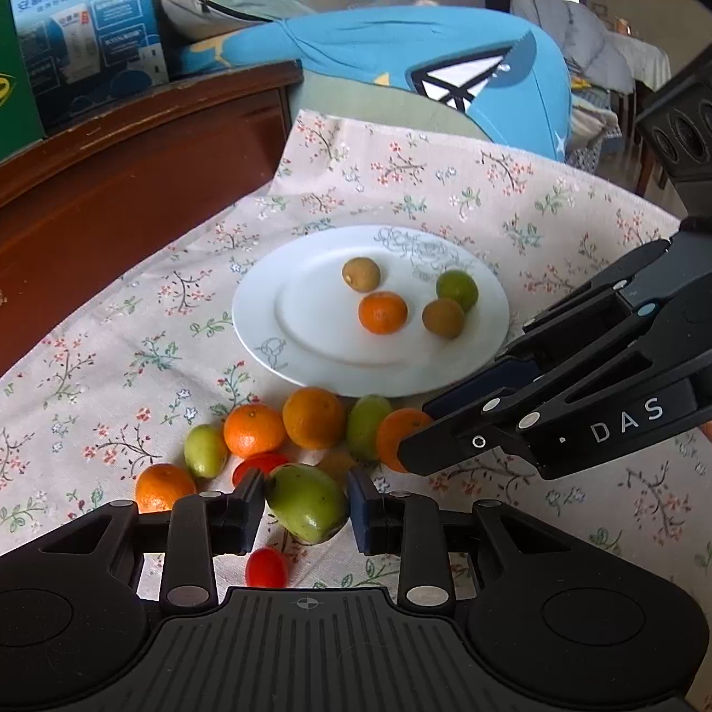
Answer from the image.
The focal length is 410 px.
Input: Which one is more distant from the lens: the large green fruit or the brown wooden cabinet? Answer in a sentence.
Output: Of the large green fruit and the brown wooden cabinet, the camera is farther from the brown wooden cabinet.
Input: Give the 3D distance separating the cherry tomato at column 267, row 569 and the floral tablecloth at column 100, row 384. Answer in a sentence.
Output: The distance from the cherry tomato to the floral tablecloth is 191 millimeters.
Input: To grasp the large green fruit, what opening width is needed? Tell me briefly.
Output: The width of the large green fruit is 34 millimeters.
Input: Which of the two, the cherry tomato or the floral tablecloth, is further from the camera? Answer in a sentence.
Output: Between the floral tablecloth and the cherry tomato, the one that lies farther from the camera is the floral tablecloth.
Input: Tell me how far it is between the large green fruit at column 308, row 508 and the brown wooden cabinet at column 87, row 179. Answer in a sentence.
Output: The distance of the large green fruit from the brown wooden cabinet is about 308 millimeters.
